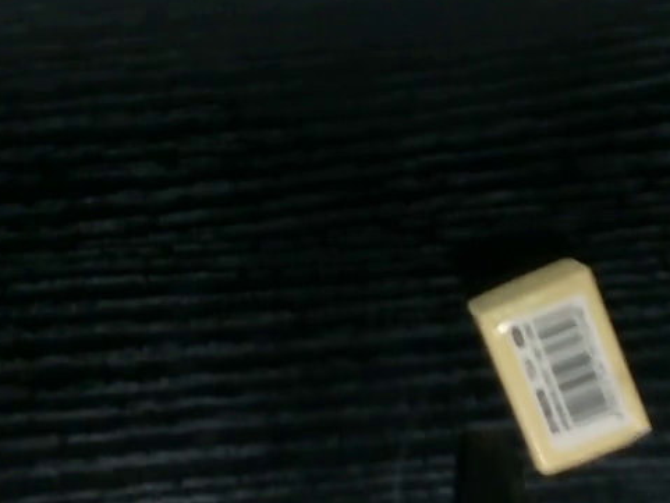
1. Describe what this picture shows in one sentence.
A small pale-yellow block with a white barcode label lies on a dark surface with a streaky, ridged grain.
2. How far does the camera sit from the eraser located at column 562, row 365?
15.6 centimeters
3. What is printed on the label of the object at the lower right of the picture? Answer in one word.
Barcode
